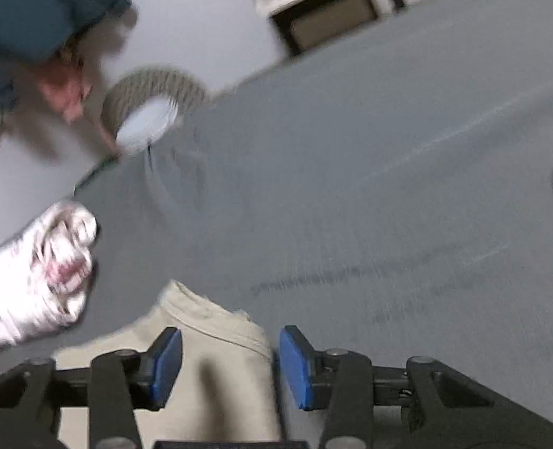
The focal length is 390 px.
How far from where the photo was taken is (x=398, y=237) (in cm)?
21.7

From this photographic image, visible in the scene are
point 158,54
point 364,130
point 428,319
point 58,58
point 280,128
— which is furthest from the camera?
point 158,54

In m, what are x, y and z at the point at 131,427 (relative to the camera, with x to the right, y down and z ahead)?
(-0.024, 0.034, 0.056)

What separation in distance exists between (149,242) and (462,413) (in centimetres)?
31.3

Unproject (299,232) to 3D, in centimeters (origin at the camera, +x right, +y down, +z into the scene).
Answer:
(1.5, 0.5, 25.8)

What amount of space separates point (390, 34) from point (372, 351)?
334mm

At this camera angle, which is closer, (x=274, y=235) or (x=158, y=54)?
(x=274, y=235)

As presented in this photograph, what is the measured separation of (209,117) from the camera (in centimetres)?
44.2

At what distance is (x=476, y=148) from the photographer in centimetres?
22.8

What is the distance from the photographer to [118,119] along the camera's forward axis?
1.532m

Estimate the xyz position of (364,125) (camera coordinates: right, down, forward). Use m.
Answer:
(0.069, -0.078, 0.295)

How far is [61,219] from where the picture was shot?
0.372m

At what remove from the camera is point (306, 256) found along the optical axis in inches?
9.51

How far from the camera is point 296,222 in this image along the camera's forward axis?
265mm

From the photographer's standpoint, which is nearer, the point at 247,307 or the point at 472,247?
the point at 472,247

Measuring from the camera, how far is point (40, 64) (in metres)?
1.114

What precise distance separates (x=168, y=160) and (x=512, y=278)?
361 millimetres

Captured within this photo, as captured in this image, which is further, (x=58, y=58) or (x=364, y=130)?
(x=58, y=58)

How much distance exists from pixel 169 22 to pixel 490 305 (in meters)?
1.563

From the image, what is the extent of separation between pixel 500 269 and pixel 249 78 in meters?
1.562

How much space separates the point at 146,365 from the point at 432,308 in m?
0.144

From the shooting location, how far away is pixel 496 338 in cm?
15.6

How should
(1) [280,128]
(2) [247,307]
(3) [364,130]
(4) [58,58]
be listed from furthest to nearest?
(4) [58,58] > (1) [280,128] > (3) [364,130] > (2) [247,307]
